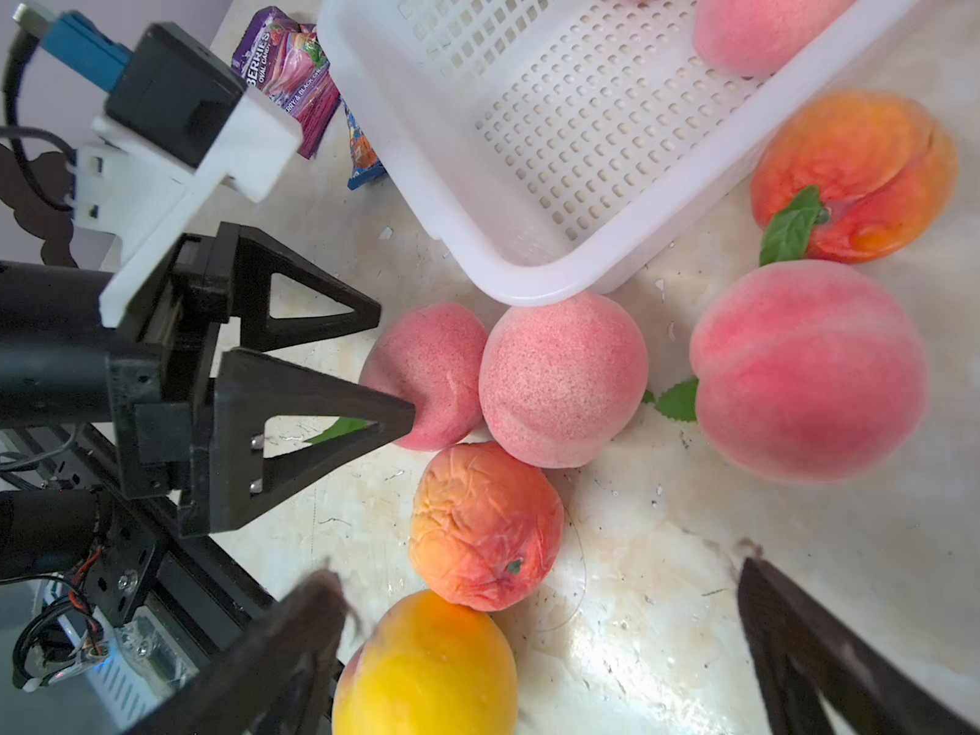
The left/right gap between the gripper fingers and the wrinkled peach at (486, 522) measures 2.4 centimeters to the left.
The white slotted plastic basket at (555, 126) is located 28.1 centimeters from the end effector's fingertips.
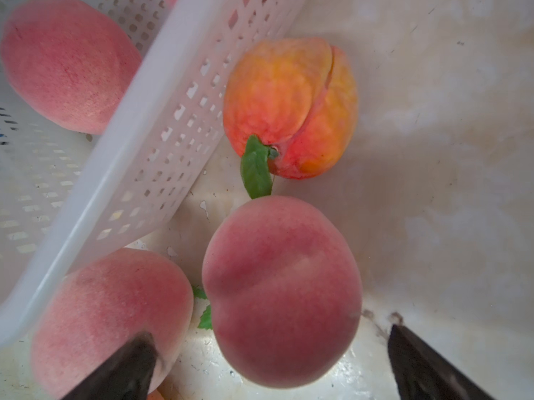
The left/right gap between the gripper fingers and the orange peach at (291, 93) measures 0.8 centimeters to the right.
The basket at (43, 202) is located 16.2 centimeters from the end effector's fingertips.
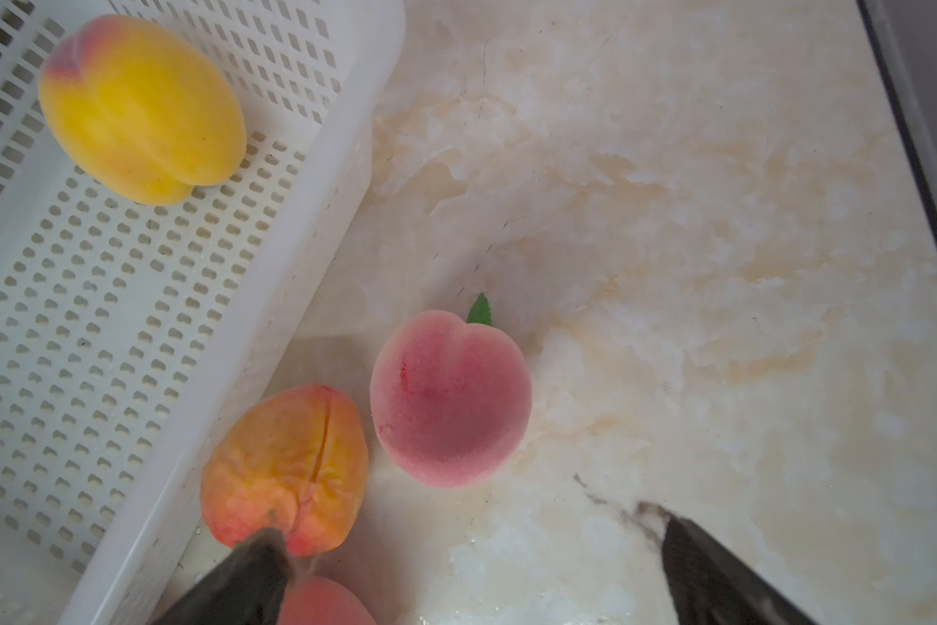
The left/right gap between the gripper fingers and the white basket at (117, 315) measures 21.5 centimeters to the left.
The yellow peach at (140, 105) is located 23.0 centimeters from the end effector's fingertips.
